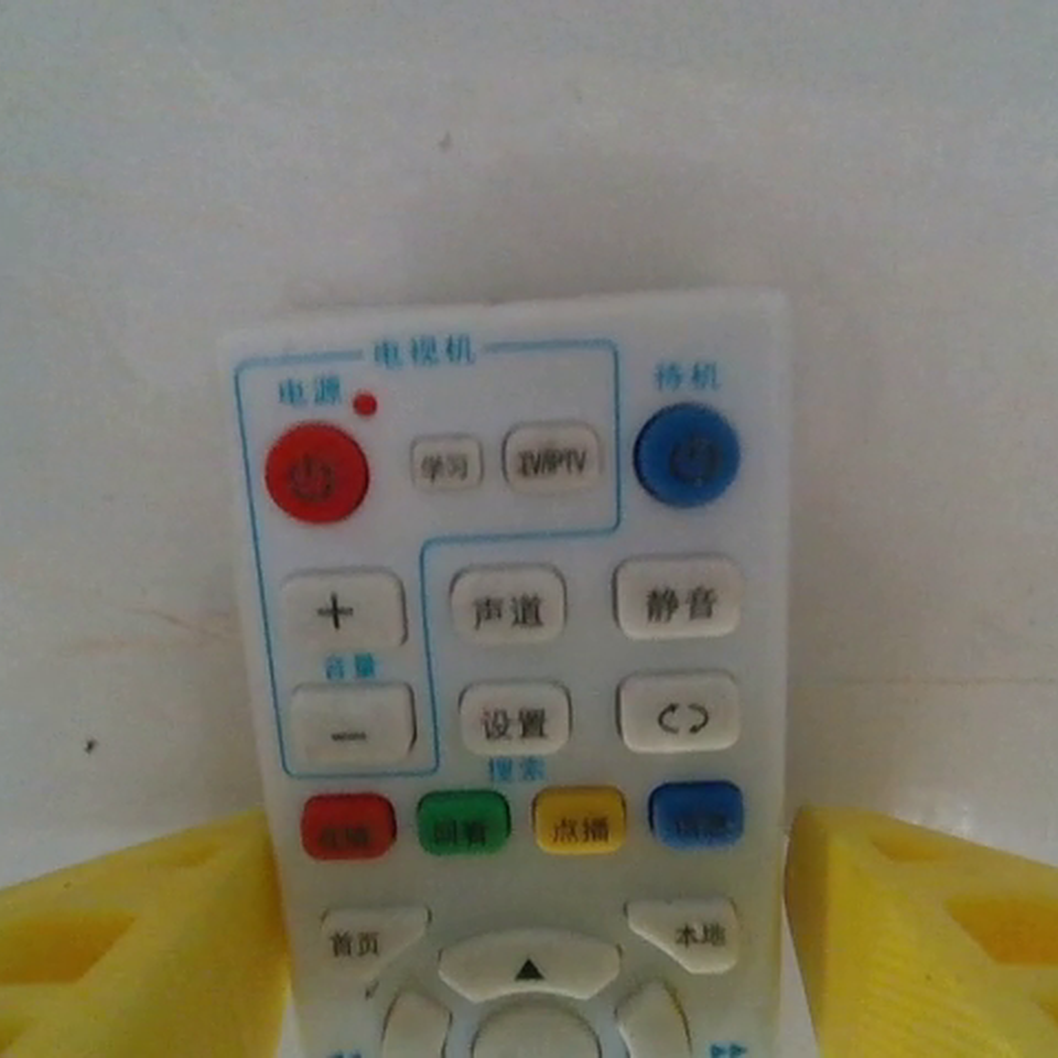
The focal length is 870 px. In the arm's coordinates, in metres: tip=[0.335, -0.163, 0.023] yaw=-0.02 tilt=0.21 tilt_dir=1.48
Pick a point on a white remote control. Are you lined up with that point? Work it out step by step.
White remote control: pixel (516, 508)
Spot straight below the gripper: (544, 850)
Error right in the picture ~ -0.002 m
Error up in the picture ~ 0.041 m
Picture right, in the arm's axes = (cos(yaw), sin(yaw)) = (cos(-0.02), sin(-0.02)) = (1.000, -0.020)
Picture up, in the arm's axes = (-sin(yaw), cos(yaw)) = (0.020, 1.000)
Move = error right * picture right + error up * picture up = -0.002 * (1.000, -0.020) + 0.041 * (0.020, 1.000) = (-0.001, 0.041) m
New position = tip + move = (0.335, -0.163) + (-0.001, 0.041) = (0.334, -0.122) m
Distance to move = sqrt((-0.001)**2 + 0.041**2) = 0.041 m
Lined up (within 0.02 m)? 0.041 >= 0.02, so no
